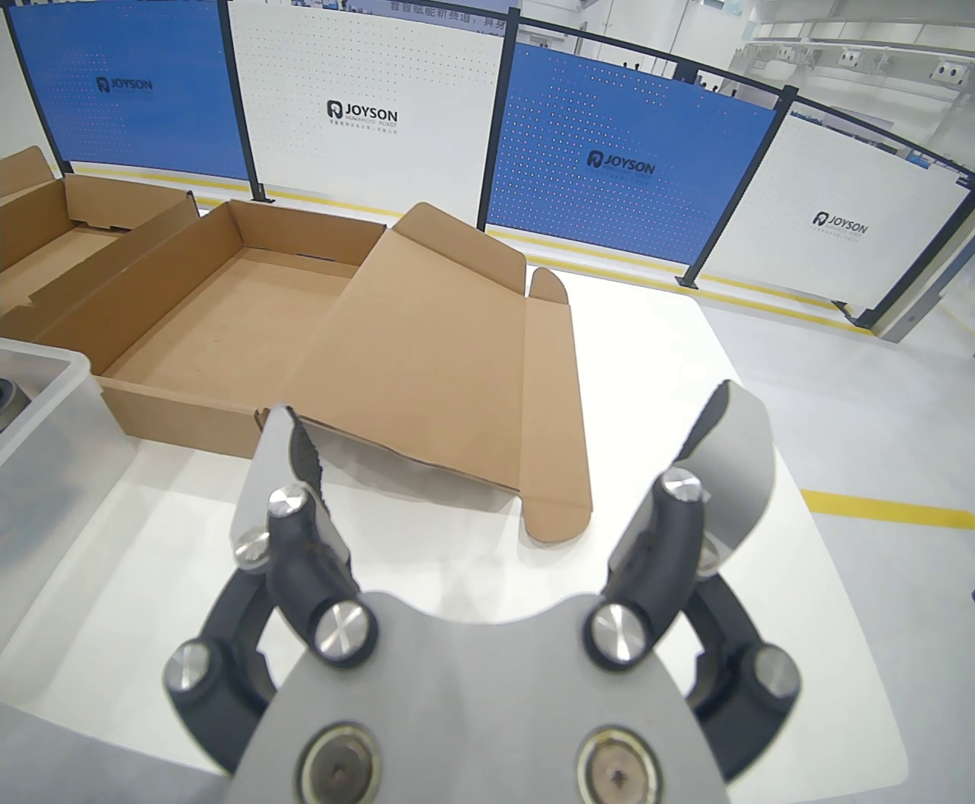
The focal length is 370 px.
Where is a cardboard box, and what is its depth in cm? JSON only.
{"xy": [407, 339], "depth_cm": 35.3}
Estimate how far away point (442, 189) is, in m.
2.240
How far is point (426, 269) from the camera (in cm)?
44.0
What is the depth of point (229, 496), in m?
0.270
